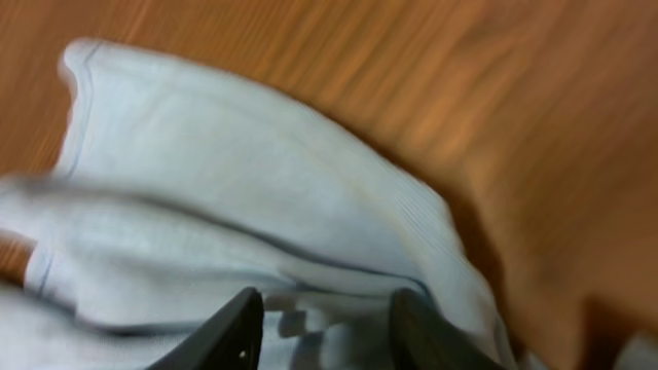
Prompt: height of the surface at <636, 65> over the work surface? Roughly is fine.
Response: 0 inches

